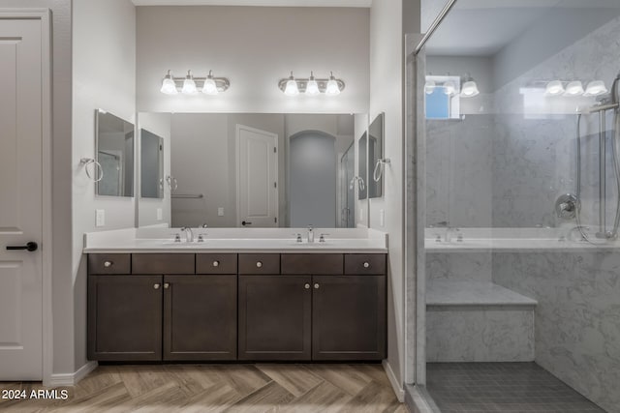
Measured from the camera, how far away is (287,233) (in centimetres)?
306

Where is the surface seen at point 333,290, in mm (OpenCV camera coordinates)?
(162, 576, 2451)

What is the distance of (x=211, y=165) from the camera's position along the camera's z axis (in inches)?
120

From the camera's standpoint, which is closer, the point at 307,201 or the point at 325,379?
the point at 325,379

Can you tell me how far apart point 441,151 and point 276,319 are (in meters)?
1.59

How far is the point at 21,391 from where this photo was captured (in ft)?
7.18

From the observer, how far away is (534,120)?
216 centimetres

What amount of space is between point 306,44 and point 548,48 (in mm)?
1766

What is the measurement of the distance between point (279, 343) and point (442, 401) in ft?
3.47

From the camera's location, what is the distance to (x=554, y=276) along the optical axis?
1.95 metres

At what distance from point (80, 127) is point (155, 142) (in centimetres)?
73

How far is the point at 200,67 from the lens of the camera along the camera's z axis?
303 centimetres

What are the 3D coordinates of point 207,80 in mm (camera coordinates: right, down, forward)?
(-843, -1039, 2961)

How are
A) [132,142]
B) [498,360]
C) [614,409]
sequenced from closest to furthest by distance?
[614,409]
[498,360]
[132,142]

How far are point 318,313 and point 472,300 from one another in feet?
3.30

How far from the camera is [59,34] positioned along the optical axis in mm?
2236

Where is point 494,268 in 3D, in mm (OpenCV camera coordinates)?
(1239, 416, 2410)

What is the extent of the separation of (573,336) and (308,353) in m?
1.53

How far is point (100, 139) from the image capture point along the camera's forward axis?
2.54m

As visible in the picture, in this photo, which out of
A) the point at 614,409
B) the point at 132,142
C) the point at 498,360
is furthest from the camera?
the point at 132,142

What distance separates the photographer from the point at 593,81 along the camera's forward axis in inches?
73.0

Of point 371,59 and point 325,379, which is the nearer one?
point 325,379

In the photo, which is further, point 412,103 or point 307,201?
point 307,201
